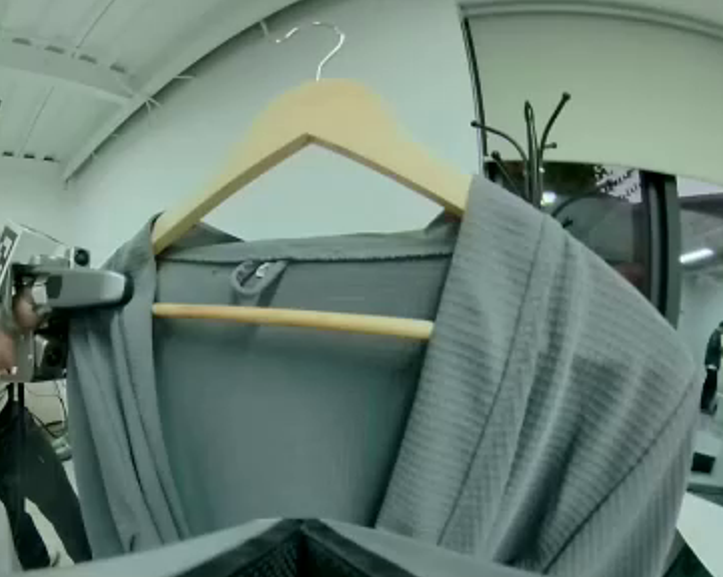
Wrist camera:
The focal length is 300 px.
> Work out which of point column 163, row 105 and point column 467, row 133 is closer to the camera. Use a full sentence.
Checking point column 163, row 105 against point column 467, row 133, the one with less depth is point column 467, row 133.
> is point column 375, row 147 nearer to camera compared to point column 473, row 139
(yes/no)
Yes.
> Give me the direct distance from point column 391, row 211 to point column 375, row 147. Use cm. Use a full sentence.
From point column 391, row 211 to point column 375, row 147 it is 97.3 cm.
